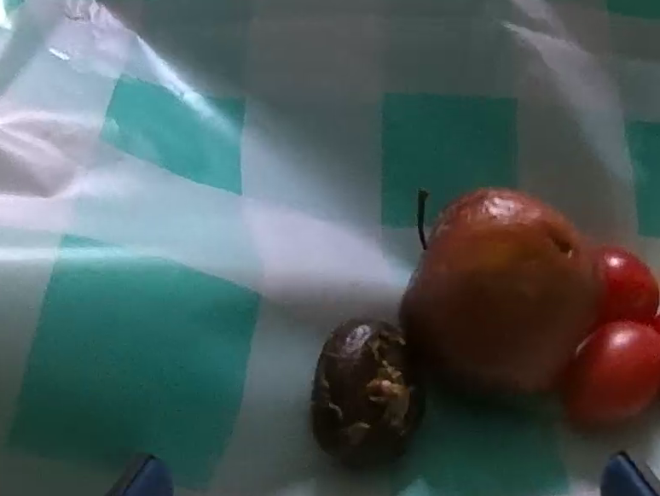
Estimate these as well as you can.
**If the arms must not cross, with one working from the image's left and the other from its right, which object goes to the left arm, the dark round fruit at (369, 395) or the cherry tomato at (615, 376)?
A: the dark round fruit
B: the cherry tomato**
A

**Is the dark round fruit at (369, 395)'s center x pixel coordinate greater than the cherry tomato at (615, 376)'s?
A: yes
B: no**
B

